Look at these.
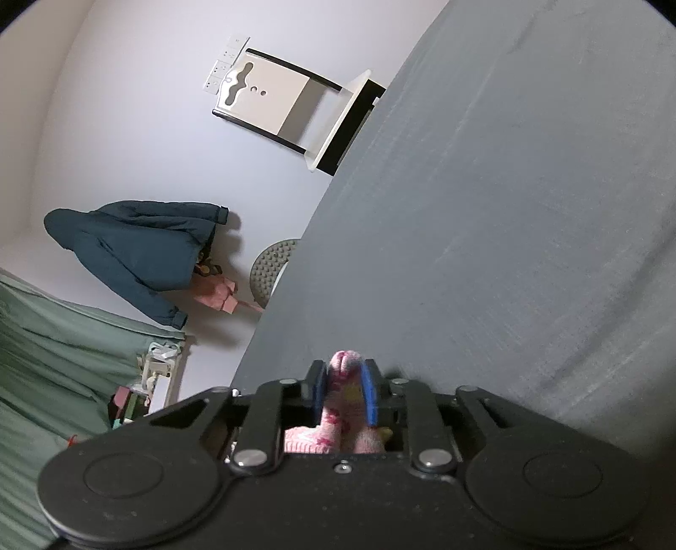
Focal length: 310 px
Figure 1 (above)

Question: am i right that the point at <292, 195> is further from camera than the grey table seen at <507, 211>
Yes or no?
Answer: Yes.

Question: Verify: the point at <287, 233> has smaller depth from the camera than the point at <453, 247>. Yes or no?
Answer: No.

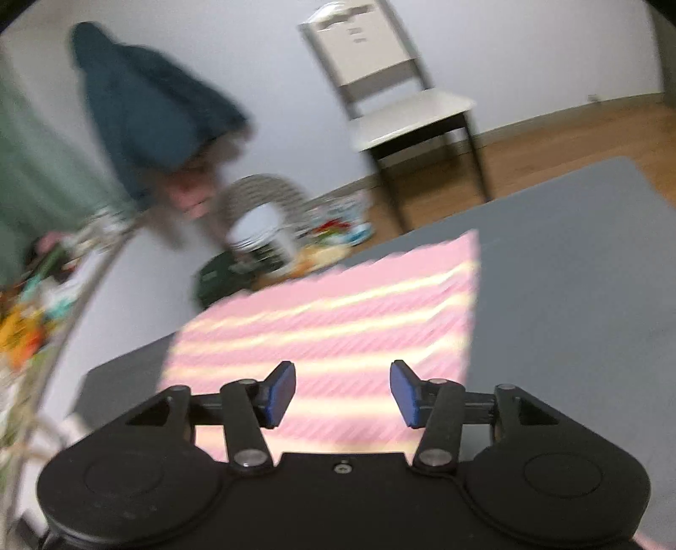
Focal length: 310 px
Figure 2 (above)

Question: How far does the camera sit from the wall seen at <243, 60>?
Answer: 101.8 cm.

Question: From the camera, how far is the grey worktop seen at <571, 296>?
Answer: 25.6 cm.

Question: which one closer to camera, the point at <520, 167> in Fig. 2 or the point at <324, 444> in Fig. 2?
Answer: The point at <324, 444> in Fig. 2.

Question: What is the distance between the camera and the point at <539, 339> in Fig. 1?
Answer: 9.2 cm.

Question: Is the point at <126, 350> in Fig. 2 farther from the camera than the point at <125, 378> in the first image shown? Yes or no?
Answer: No.

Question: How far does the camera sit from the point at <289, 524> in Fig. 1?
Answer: 4.3 cm.

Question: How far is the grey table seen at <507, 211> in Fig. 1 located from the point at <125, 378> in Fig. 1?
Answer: 177.8 cm.

